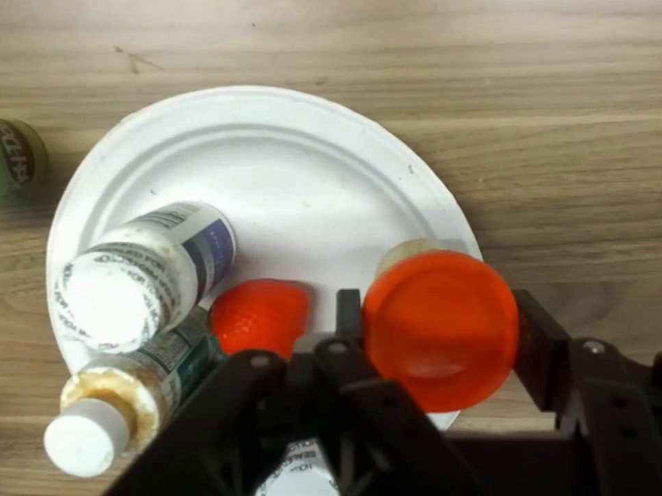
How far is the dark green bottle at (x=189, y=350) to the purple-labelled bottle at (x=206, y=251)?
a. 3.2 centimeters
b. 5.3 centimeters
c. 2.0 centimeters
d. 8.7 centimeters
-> b
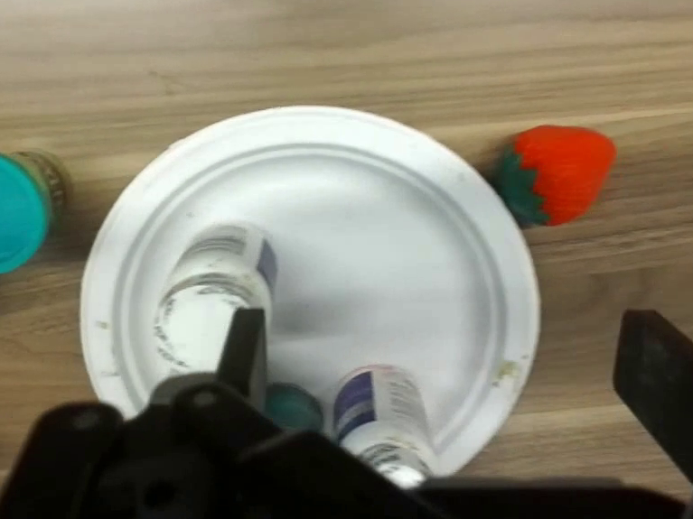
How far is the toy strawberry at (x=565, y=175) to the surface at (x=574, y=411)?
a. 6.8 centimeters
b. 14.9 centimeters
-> b
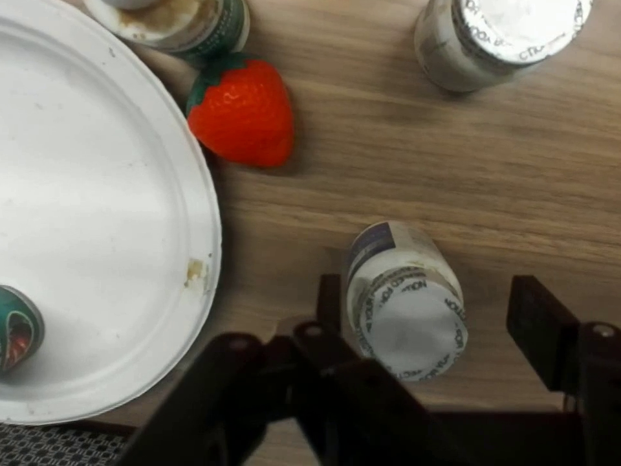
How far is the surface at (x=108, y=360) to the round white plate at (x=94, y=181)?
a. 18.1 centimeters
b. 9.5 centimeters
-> b
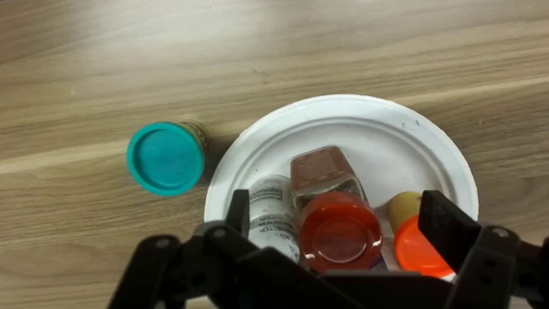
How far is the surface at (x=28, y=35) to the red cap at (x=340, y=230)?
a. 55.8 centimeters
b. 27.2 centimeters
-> b
